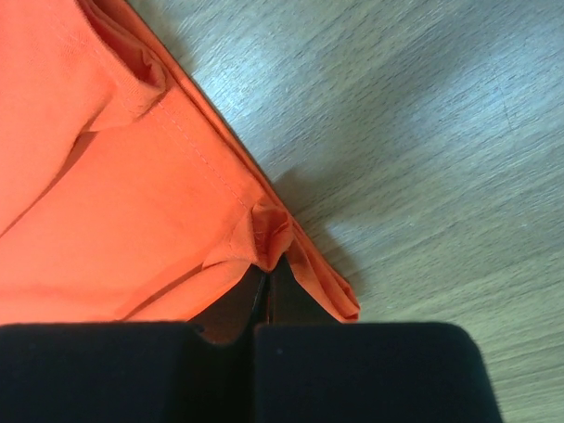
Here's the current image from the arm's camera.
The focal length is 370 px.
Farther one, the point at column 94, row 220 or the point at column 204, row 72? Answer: the point at column 94, row 220
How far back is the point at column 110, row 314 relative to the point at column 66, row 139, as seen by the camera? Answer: around 6.3 cm
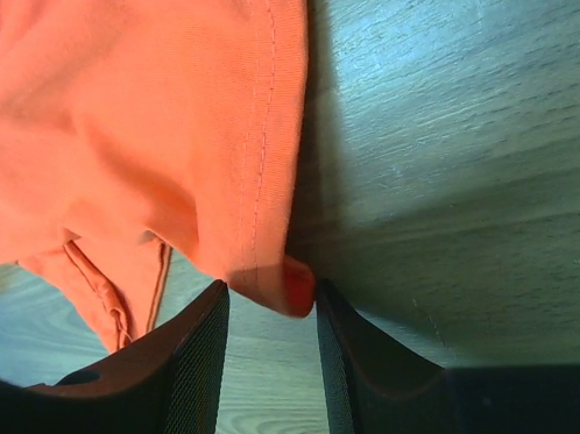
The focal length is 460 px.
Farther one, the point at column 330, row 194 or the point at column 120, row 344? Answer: the point at column 120, row 344
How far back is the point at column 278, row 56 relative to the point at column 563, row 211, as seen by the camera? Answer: around 2.1 cm
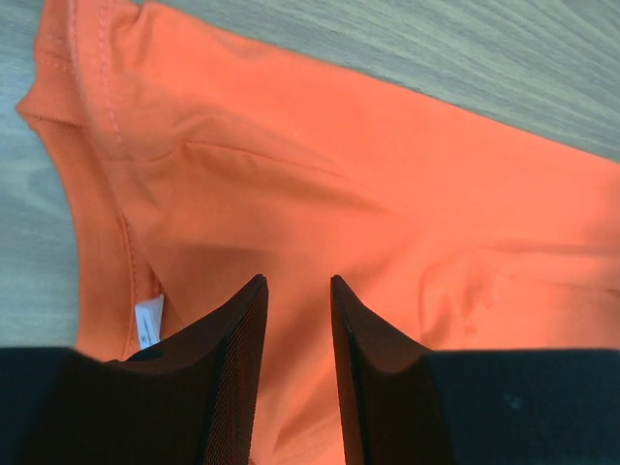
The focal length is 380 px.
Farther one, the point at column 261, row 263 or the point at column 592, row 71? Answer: the point at column 592, row 71
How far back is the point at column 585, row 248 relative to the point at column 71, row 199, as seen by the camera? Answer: around 13.0 cm
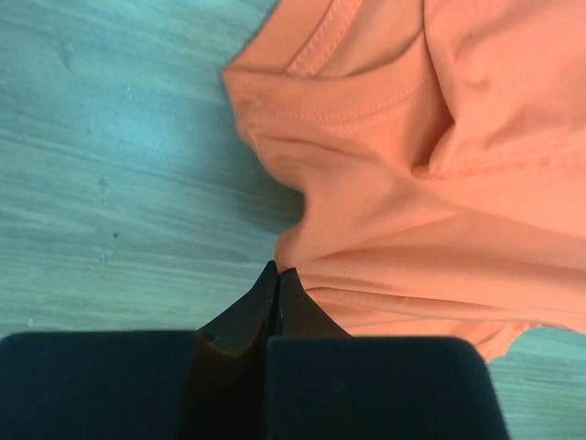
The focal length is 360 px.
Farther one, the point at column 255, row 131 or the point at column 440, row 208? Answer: the point at column 440, row 208
